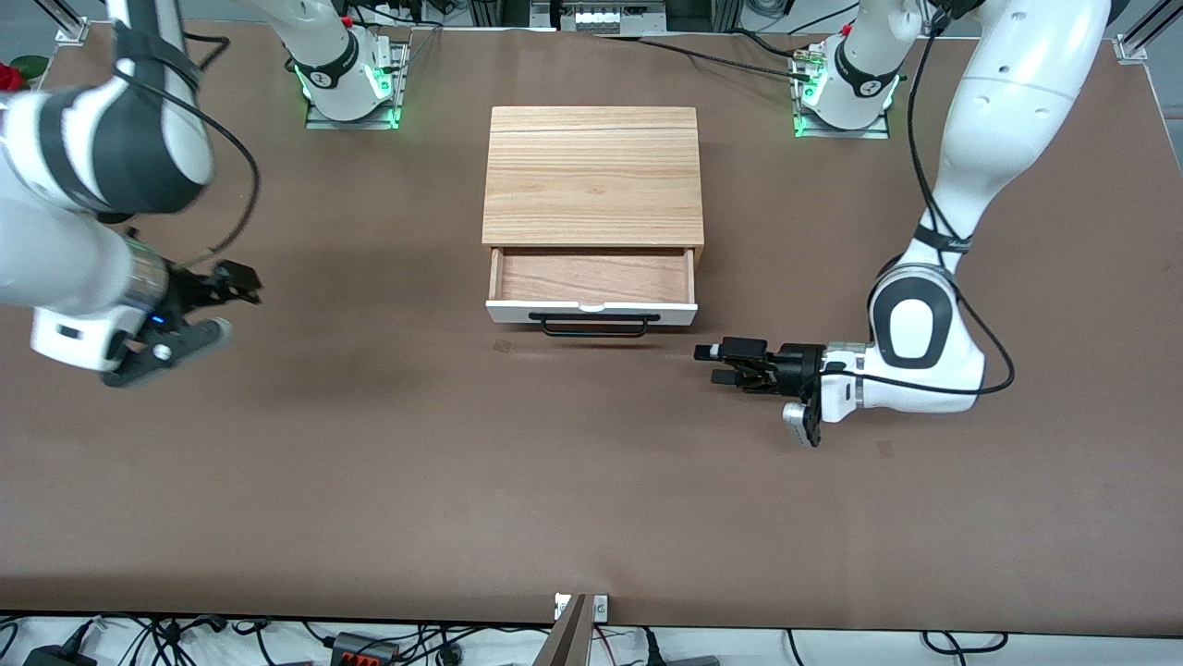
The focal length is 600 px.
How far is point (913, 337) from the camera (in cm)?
70.1
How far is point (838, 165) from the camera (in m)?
1.23
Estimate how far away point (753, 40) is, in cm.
133.0
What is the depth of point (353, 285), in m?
1.15
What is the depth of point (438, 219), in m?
1.20
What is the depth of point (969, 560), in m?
0.99
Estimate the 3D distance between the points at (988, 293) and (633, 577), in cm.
84.7
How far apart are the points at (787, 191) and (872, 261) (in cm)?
21.4
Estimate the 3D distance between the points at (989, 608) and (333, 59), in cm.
148.9
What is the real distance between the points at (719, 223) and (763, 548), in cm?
60.6
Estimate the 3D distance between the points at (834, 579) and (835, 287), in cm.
51.9
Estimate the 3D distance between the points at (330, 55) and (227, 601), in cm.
97.0
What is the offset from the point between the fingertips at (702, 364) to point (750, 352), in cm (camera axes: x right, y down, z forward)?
4.5, -2.1, -9.8
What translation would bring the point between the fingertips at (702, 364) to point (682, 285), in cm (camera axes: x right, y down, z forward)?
-1.4, -12.6, 10.7
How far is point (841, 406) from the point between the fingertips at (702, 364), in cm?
21.4
